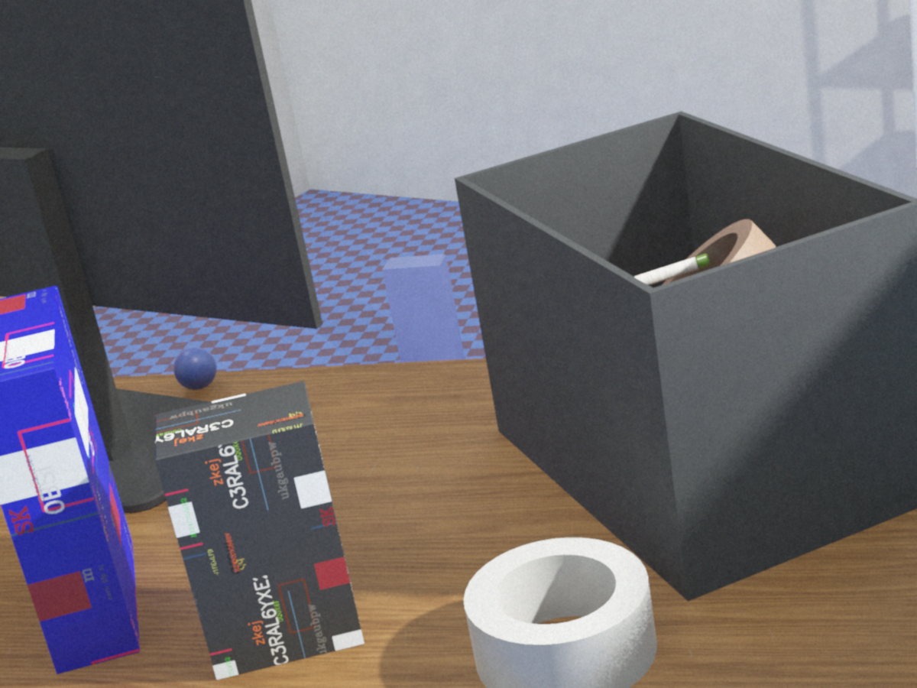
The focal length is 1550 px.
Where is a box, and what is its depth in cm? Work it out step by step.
Location: (257, 529)
Edges: (224, 398), (285, 663)
Apparent span = √((285 − 224)² + (663 − 398)²) = 272 px
Actual span ≈ 17.9 cm
Distance = focal length × actual span ÷ apparent span = 1550 × 17.9 ÷ 272 = 102.0 cm
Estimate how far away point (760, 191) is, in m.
1.149
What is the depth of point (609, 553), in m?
0.986
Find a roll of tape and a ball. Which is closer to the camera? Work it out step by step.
Roll of tape: pixel (555, 593), depth ≈ 100.7 cm
Ball: pixel (195, 368), depth ≈ 141.6 cm
Comparison: 100.7 < 141.6
Closer: roll of tape
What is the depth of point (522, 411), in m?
1.196
